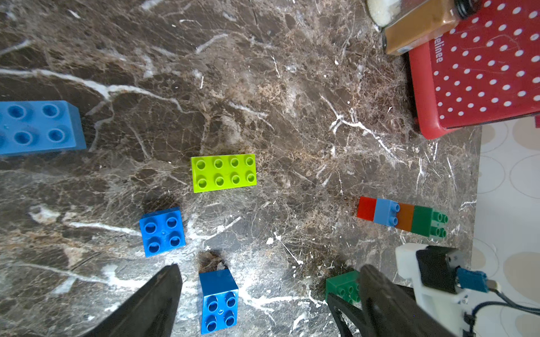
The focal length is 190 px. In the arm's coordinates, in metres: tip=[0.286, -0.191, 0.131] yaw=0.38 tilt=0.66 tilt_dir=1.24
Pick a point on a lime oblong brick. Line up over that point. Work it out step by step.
Lime oblong brick: pixel (224, 172)
Going straight down, the gripper lands at: (216, 220)
Offset right in the image ≈ 0.003 m
Offset up in the image ≈ 0.048 m
Image right, in the arm's axes = (cos(yaw), sin(yaw)) = (cos(0.38), sin(0.38)) = (0.929, 0.371)
Image up, in the arm's axes = (-sin(yaw), cos(yaw)) = (-0.371, 0.929)
Move = offset right * image right + offset up * image up = 0.003 * (0.929, 0.371) + 0.048 * (-0.371, 0.929) = (-0.015, 0.046) m
Goal = tip + move = (0.286, -0.191) + (-0.015, 0.046) = (0.271, -0.145) m
Distance to move = sqrt((-0.015)^2 + 0.046^2) = 0.048 m
Lined up before the move (within 0.02 m)? 0.048 >= 0.02, so no
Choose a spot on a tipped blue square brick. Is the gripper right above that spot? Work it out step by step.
Tipped blue square brick: pixel (219, 300)
Going straight down, the gripper lands at: (216, 220)
Offset right in the image ≈ -0.005 m
Offset up in the image ≈ -0.058 m
Image right, in the arm's axes = (cos(yaw), sin(yaw)) = (cos(0.38), sin(0.38)) = (0.929, 0.371)
Image up, in the arm's axes = (-sin(yaw), cos(yaw)) = (-0.371, 0.929)
Move = offset right * image right + offset up * image up = -0.005 * (0.929, 0.371) + (-0.058) * (-0.371, 0.929) = (0.017, -0.056) m
Goal = tip + move = (0.286, -0.191) + (0.017, -0.056) = (0.303, -0.247) m
Distance to move = sqrt(0.017^2 + (-0.056)^2) = 0.059 m
Lined up (within 0.02 m)? 0.059 >= 0.02, so no
